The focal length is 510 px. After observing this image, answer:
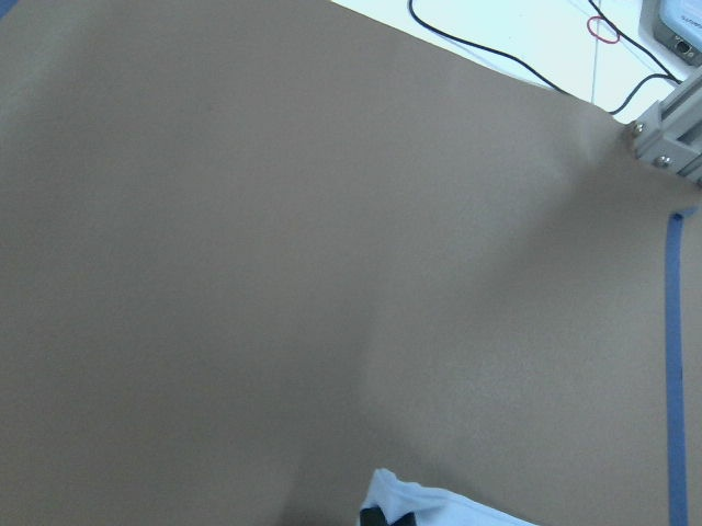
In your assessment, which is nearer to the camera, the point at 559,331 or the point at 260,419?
the point at 260,419

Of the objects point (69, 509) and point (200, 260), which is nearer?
point (69, 509)

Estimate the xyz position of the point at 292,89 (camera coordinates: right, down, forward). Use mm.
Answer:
(-33, -99, 286)

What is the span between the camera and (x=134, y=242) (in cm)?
22.6

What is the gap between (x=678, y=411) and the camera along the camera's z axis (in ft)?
0.838

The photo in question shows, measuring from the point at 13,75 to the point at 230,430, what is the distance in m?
0.202

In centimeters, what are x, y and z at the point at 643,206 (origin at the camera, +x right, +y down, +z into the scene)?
(17.9, -3.7, 31.3)

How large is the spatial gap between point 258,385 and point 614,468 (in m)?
0.167

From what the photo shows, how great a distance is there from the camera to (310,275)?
0.240m

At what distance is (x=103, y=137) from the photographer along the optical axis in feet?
0.804

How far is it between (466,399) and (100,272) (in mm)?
170

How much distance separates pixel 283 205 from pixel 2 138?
13.1cm

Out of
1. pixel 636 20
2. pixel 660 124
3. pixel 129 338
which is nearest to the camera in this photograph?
pixel 129 338

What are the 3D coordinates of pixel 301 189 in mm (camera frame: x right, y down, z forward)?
(-26, -39, 260)

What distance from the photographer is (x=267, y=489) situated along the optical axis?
0.196 m

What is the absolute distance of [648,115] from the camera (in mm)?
321

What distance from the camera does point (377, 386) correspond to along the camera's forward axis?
0.737 ft

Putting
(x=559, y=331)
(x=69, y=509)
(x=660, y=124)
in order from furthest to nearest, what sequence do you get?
(x=660, y=124)
(x=559, y=331)
(x=69, y=509)

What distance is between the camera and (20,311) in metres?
0.203

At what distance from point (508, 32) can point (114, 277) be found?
477 mm

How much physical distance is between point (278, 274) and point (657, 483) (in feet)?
0.660

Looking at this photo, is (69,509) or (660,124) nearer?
(69,509)

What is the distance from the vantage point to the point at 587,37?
1.824ft
